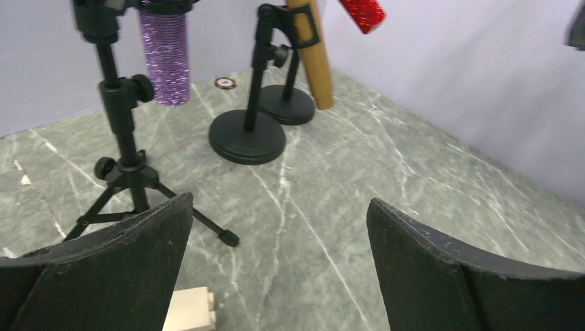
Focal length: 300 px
(1) How far left/right must the TCP travel to sit in line with the tripod seen at (x=127, y=172)? Measure in cm. Return JSON. Positive means right.
Solution: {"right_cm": -13.7}
(2) I need to line up with the gold microphone seen at (x=313, y=54). How far sideways? Measure in cm. Return JSON. Count right as positive.
Solution: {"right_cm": 2.9}
(3) Lateral offset, tool tip to the purple microphone seen at (x=163, y=17)? Measure in cm. Return JSON. Use signs: + is right.
Solution: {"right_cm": -9.7}
(4) how far in front of the tool tip is the tripod seen at (x=127, y=172), along the approach
Measure in cm. Return JSON.
Solution: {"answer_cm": 7.6}
